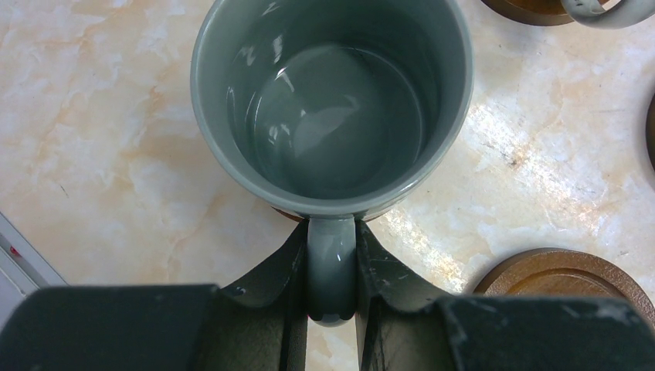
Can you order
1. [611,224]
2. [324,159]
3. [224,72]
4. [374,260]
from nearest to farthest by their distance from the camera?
1. [374,260]
2. [224,72]
3. [324,159]
4. [611,224]

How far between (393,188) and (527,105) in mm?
149

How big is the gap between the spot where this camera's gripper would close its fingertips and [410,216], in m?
0.07

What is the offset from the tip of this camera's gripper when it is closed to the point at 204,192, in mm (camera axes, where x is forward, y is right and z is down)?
(50, -77, -15)

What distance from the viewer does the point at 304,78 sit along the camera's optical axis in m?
0.15

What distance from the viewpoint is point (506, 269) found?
0.614 ft

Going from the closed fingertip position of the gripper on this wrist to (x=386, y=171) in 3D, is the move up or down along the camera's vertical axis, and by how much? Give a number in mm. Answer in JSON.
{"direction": "up", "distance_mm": 25}

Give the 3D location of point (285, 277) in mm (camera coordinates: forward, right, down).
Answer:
(84, -12, 23)

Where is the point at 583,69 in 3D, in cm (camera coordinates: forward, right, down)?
(20.1, 15.3, -7.0)

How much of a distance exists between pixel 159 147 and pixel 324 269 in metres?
0.15

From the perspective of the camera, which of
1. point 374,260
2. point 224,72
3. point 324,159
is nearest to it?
point 374,260

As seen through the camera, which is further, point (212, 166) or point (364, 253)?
point (212, 166)

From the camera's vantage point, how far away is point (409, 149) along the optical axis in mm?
141

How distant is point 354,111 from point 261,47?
1.84 inches

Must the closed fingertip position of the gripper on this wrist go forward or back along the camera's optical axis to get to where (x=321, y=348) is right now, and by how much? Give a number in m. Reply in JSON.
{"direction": "forward", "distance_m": 0.045}

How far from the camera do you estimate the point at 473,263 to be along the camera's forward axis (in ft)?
0.64

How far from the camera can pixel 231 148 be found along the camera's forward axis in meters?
0.11

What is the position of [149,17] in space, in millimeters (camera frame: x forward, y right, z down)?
(205, -114, -104)

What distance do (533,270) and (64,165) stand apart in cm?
28.3

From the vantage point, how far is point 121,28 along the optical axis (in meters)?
0.20

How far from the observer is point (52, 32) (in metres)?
0.20

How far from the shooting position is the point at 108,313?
3.3cm

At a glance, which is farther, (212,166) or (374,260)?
(212,166)

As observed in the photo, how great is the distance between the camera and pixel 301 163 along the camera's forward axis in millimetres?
147

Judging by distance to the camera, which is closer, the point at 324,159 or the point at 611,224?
the point at 324,159

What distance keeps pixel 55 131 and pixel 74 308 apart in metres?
0.23

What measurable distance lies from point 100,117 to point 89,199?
0.165 feet
